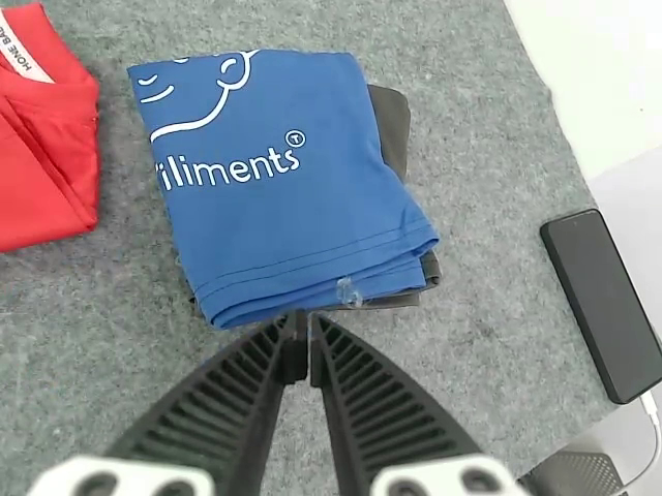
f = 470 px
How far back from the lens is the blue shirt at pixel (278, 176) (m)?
0.282 m.
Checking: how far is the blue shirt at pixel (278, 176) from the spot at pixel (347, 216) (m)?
0.048 m.
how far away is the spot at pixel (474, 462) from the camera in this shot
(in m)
0.077 m.
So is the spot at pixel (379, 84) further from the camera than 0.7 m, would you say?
No.
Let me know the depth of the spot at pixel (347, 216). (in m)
0.283 m.
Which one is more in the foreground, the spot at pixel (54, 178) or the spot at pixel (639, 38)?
The spot at pixel (54, 178).
